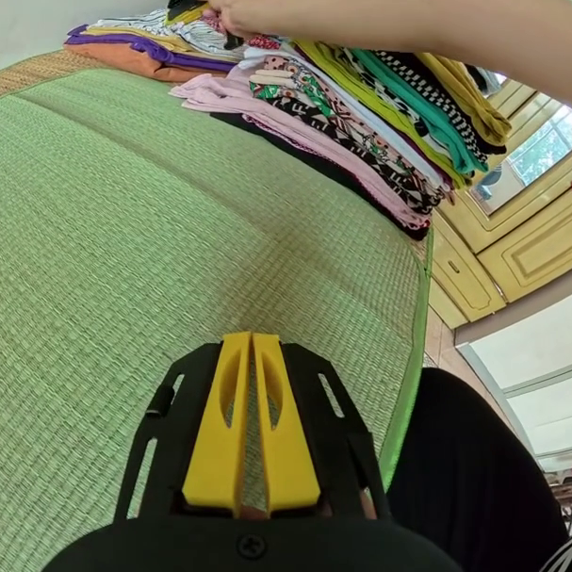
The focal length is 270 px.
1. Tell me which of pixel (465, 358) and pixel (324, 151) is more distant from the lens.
Pixel (465, 358)
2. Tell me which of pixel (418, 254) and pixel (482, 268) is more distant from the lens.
Pixel (482, 268)
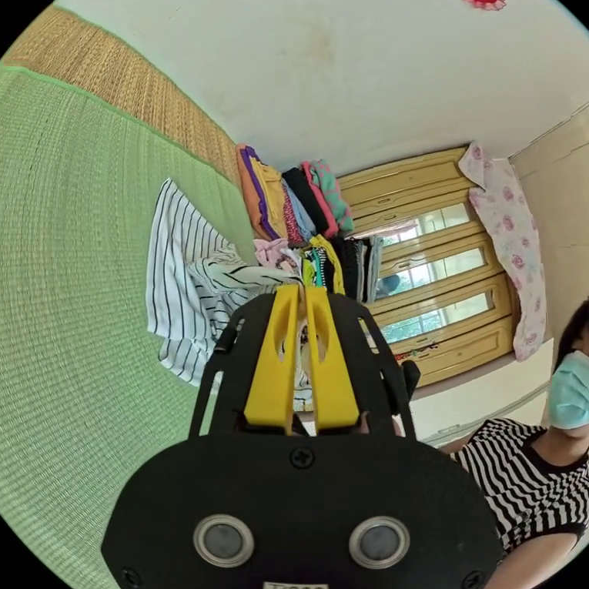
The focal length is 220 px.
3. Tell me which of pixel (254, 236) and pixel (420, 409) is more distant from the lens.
Pixel (420, 409)
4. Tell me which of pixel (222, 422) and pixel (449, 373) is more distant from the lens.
Pixel (449, 373)
